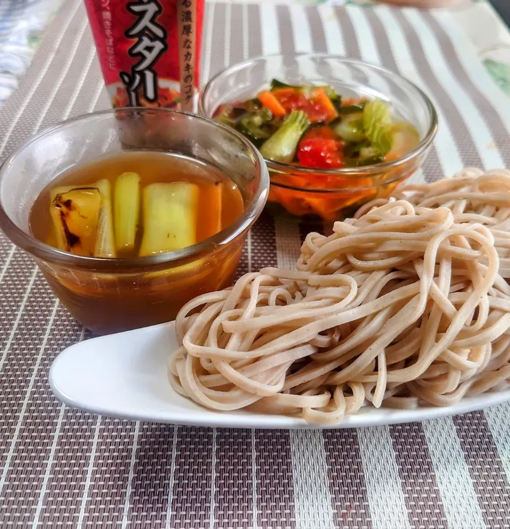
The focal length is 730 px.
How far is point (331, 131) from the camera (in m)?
0.385
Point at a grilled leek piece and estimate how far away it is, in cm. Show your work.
Pixel: (126, 210)
Edges: (124, 250), (128, 172)
Size in the image = sqrt((128 - 124)^2 + (250 - 172)^2) = 78 px
Physical size ≈ 3.5 cm
Depth = focal length * physical size / size in the image = 730 * 3.5 / 78 = 32.8 cm
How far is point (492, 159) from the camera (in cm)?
43.1
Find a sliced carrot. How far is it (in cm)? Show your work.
Pixel: (324, 102)
Edges: (315, 88), (334, 117)
Size in the image = sqrt((334 - 315)^2 + (117 - 88)^2) = 35 px
Physical size ≈ 1.9 cm
Depth = focal length * physical size / size in the image = 730 * 1.9 / 35 = 39.6 cm
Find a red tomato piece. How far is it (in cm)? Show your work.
Pixel: (302, 105)
Edges: (274, 92), (327, 117)
Size in the image = sqrt((327 - 274)^2 + (117 - 92)^2) = 59 px
Physical size ≈ 3.2 cm
Depth = focal length * physical size / size in the image = 730 * 3.2 / 59 = 39.6 cm
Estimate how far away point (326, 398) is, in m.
0.286
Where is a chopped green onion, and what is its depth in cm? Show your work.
Pixel: (105, 222)
Edges: (105, 178), (105, 256)
Size in the image = 256 - 178 = 78 px
Physical size ≈ 3.4 cm
Depth = focal length * physical size / size in the image = 730 * 3.4 / 78 = 31.8 cm
